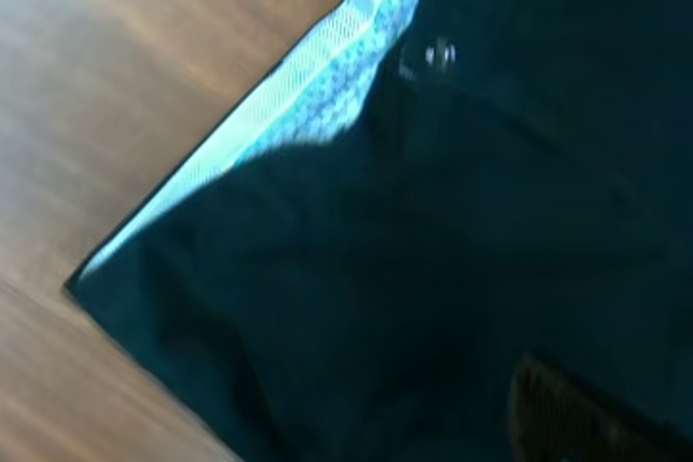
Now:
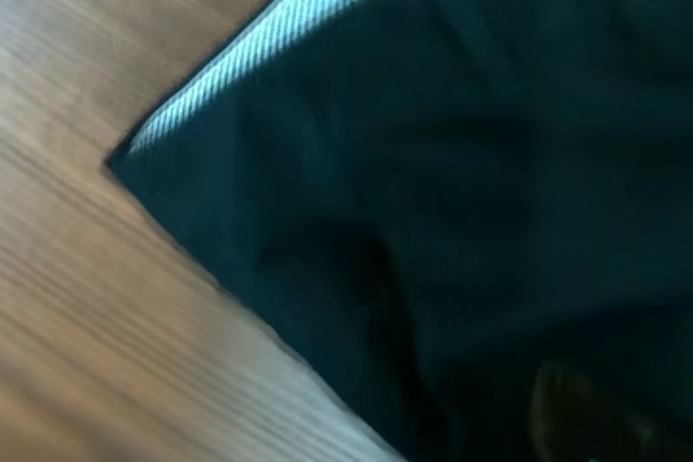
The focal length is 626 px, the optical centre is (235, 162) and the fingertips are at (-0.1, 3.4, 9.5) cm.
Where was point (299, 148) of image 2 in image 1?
[185, 271]
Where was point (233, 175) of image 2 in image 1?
[145, 290]
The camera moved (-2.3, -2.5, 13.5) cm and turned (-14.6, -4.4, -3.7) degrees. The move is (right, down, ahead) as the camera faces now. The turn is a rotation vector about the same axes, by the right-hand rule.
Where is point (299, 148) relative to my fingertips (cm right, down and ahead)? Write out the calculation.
Same point in image 1: (185, 271)
Lens distortion: small
Corrected for the turn = (185, 271) rotated by (14.6, 4.4, 3.7) degrees = (232, 108)
Shift in x = 232 - 299 = -67 px
Pixels from centre = 232 - 235 = -3 px
Depth = (focal length × move right - pixels from centre × move ahead) / shift = (626 × (-2.3) - (-3) × 13.5) / (-67) = (-1439.8 - (-40.5)) / (-67) = -1399.3 / (-67) = 20.9 cm
Right of the camera = (x - centre x) × depth / focal length = (299 - 235) × 20.9 / 626 = 2.1 cm
Down from the camera = (y - centre y) × depth / focal length = (148 - 162) × 20.9 / 626 = -0.5 cm
Offset = (right, down, depth) - fingertips = (2.1, -0.5, 20.9) - (-0.1, 3.4, 9.5) = (2.2, -3.9, 11.4) cm
Between the fingers? no
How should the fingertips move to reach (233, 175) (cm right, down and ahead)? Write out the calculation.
Same point in image 1: (145, 290)
Lens distortion: small
Corrected for the turn = (145, 290) rotated by (14.6, 4.4, 3.7) degrees = (192, 124)
Shift in y = 124 - 175 = -51 px
Pixels from centre = 124 - 162 = -38 px
Depth = (focal length × move down - pixels from centre × move ahead) / shift = (626 × (-2.5) - (-38) × 13.5) / (-51) = (-1565 - (-513)) / (-51) = -1052 / (-51) = 20.6 cm
Right of the camera = (x - centre x) × depth / focal length = (233 - 235) × 20.6 / 626 = -0.1 cm
Down from the camera = (y - centre y) × depth / focal length = (175 - 162) × 20.6 / 626 = 0.4 cm
Offset = (right, down, depth) - fingertips = (-0.1, 0.4, 20.6) - (-0.1, 3.4, 9.5) = (0.0, -3.0, 11.1) cm
Between the fingers? no
